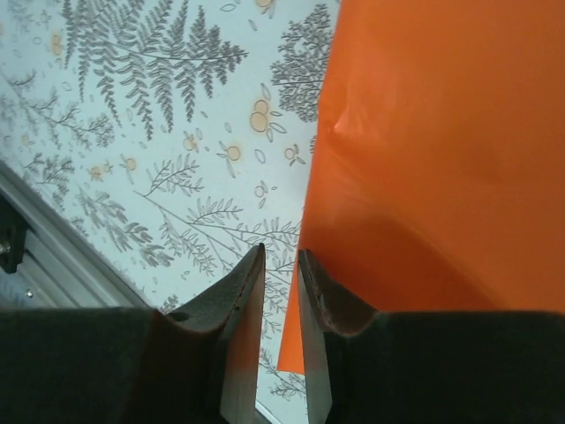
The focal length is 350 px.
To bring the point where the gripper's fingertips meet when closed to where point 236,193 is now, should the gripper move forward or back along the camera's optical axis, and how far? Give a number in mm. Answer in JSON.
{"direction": "forward", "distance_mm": 52}

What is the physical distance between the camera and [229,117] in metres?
0.192

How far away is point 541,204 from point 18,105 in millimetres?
371

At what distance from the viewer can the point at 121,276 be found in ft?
0.896

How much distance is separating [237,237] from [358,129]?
0.101 metres

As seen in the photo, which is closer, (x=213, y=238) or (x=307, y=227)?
(x=307, y=227)

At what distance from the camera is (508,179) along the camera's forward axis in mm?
126

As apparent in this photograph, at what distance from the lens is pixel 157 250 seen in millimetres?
245

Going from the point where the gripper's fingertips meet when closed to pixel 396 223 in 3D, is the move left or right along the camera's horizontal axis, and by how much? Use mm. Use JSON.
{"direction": "right", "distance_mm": 48}

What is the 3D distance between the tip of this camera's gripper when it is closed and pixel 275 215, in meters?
0.045

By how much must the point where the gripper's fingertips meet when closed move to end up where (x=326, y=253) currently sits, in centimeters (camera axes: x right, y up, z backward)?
(2.0, 0.0, -0.6)

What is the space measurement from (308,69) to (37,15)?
8.98 inches

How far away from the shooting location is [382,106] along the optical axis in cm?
13.8

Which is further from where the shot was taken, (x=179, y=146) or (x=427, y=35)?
(x=179, y=146)

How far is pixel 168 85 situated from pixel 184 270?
12.0 centimetres

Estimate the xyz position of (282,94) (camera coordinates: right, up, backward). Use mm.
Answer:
(-1, 58, -174)

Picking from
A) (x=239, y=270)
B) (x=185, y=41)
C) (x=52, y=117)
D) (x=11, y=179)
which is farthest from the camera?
(x=11, y=179)

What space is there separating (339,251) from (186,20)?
15.2 centimetres

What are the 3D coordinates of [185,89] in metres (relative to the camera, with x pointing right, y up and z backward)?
(-0.058, 0.071, -0.203)

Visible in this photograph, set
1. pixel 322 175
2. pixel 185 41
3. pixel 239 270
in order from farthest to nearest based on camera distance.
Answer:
1. pixel 185 41
2. pixel 322 175
3. pixel 239 270

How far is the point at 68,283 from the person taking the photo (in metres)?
0.316

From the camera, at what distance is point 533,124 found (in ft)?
0.396

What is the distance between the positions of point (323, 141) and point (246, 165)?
0.193 feet

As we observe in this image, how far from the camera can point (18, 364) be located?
0.031m

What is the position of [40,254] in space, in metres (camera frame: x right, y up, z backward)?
(-0.234, -0.042, -0.330)

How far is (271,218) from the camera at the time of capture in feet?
0.633

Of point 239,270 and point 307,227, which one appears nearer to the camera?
point 239,270
